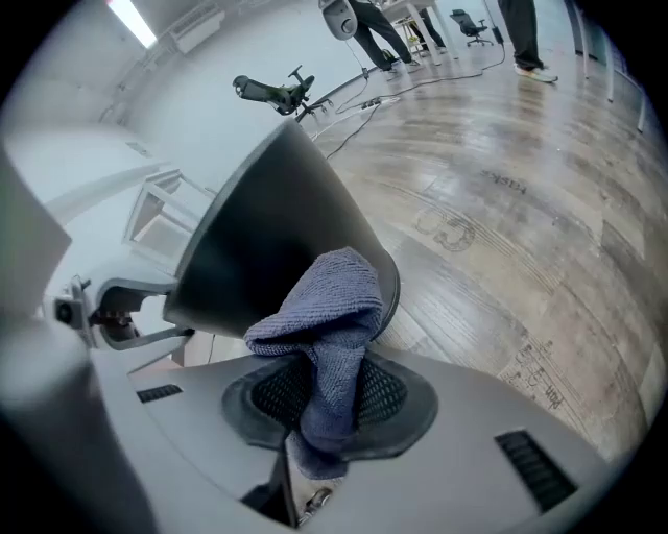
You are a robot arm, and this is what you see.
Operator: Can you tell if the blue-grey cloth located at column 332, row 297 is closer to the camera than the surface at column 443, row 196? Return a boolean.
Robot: true
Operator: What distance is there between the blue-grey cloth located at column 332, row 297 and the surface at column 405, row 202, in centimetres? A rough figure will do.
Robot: approx 32 cm
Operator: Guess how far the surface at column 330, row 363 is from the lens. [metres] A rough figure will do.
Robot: The surface at column 330, row 363 sits about 0.08 m away.
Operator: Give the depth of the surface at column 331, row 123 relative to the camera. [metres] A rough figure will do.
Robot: It's 0.94 m away.
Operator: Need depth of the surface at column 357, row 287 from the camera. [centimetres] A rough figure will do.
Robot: Roughly 7 cm.
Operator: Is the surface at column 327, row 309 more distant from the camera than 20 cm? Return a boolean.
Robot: false
